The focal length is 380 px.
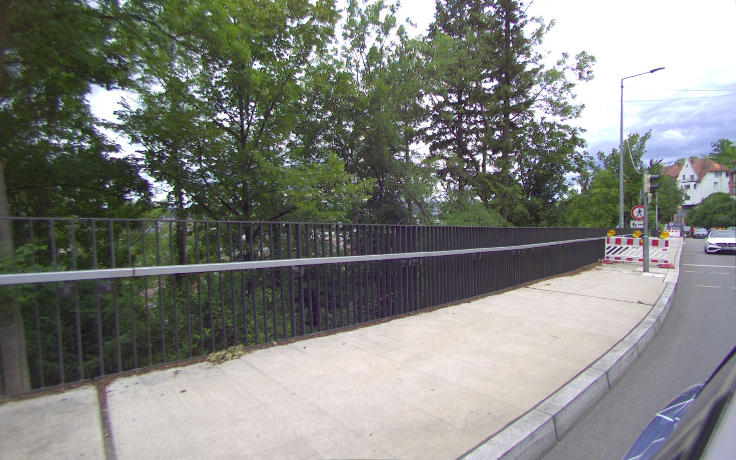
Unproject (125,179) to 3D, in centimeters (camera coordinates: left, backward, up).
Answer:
(675, -1083, 125)

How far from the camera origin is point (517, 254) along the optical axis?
8450 mm

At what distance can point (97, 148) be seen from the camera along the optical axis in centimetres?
1257

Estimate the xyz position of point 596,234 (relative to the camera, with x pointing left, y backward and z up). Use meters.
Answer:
(-9.40, -15.33, -0.36)

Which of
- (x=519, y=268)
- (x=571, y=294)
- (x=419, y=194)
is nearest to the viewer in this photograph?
(x=571, y=294)

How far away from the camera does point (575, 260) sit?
12.6 m

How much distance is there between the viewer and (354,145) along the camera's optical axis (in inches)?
559

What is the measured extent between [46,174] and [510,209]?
57.6ft

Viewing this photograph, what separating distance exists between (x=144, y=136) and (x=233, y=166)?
2.43 m

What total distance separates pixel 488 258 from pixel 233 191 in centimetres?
653

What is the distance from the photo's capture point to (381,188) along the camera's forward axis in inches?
662

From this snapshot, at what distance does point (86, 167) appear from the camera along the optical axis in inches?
397

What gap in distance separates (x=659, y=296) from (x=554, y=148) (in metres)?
12.8

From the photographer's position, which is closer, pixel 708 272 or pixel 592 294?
pixel 592 294

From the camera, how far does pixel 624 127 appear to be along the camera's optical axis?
23.2m

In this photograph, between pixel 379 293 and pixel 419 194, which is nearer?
pixel 419 194

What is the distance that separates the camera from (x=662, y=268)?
43.4ft

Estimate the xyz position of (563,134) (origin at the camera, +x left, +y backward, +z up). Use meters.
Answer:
(-10.76, -20.41, 4.69)

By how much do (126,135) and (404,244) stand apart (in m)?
7.97

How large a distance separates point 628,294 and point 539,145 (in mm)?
13991

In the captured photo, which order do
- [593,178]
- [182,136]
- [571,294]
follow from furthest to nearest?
[593,178] > [182,136] > [571,294]

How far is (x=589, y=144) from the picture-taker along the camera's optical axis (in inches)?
748

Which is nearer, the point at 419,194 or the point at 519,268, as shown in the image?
the point at 519,268
